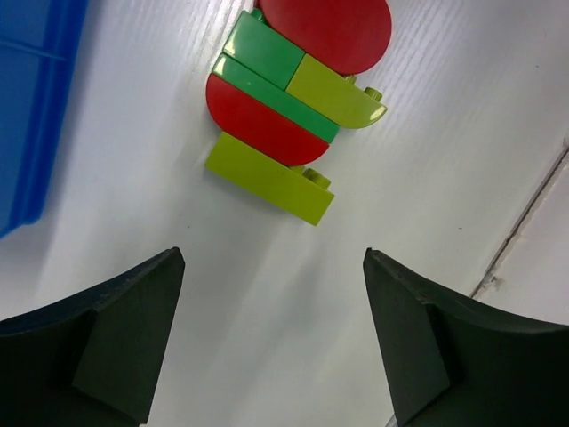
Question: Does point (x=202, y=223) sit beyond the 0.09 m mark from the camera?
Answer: yes

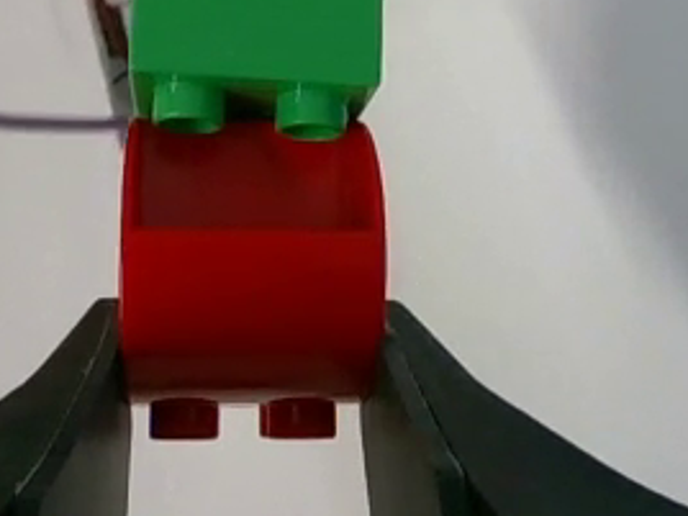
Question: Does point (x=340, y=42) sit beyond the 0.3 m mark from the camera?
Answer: no

